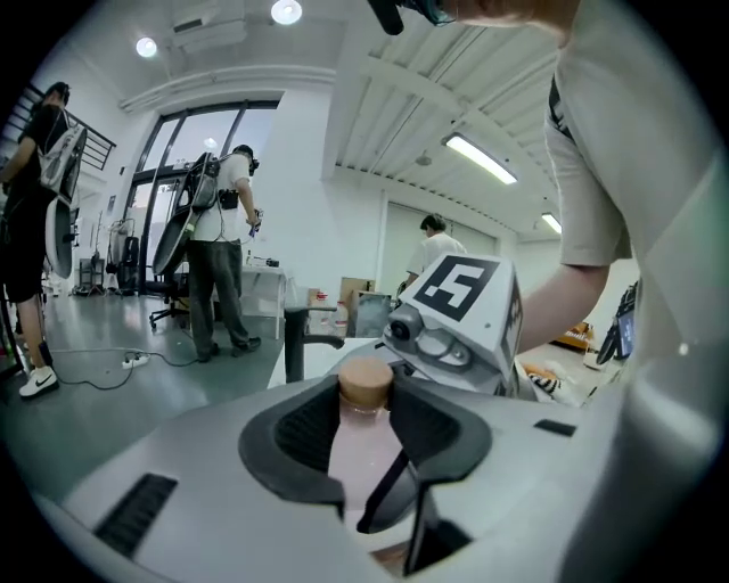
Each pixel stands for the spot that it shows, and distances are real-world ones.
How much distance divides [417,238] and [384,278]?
1.159m

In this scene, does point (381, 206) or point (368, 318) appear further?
point (381, 206)

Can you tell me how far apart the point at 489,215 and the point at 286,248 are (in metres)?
4.805

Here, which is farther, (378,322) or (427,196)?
(427,196)

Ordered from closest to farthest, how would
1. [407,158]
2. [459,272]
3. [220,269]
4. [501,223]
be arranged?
[459,272] < [220,269] < [407,158] < [501,223]

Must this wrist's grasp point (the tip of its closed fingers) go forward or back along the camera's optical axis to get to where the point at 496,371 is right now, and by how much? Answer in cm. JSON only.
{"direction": "back", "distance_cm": 2.1}

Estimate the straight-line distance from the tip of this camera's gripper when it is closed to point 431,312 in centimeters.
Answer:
5.9

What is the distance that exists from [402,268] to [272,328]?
102.22 inches

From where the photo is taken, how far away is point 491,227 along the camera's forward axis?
3953 millimetres

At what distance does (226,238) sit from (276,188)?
2009 mm

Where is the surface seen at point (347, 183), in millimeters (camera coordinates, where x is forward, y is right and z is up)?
(2819, -276, 1945)

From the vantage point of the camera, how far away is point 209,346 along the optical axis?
1.111 m

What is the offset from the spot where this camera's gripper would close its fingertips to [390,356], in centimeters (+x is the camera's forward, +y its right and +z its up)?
(3.5, 1.6, -0.5)

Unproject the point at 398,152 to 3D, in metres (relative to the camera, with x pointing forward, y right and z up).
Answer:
(2.169, 0.528, 2.112)

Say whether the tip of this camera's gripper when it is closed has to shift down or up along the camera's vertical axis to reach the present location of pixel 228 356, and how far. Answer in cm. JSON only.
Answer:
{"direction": "down", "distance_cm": 50.7}

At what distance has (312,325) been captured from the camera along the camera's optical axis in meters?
2.283

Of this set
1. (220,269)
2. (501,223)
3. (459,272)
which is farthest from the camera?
(501,223)

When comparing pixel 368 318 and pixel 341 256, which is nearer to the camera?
pixel 368 318

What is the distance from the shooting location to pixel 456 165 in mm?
2210

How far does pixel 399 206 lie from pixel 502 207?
2490mm

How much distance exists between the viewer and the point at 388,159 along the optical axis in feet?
7.876

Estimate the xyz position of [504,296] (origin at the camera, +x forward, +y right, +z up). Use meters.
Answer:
(0.091, 0.088, -0.003)

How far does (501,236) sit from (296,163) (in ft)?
18.031

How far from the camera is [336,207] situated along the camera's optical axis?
9.271 feet

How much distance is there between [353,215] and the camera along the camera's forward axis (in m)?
2.937

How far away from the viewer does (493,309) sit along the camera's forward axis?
0.300 ft

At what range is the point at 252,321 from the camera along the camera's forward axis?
2166mm
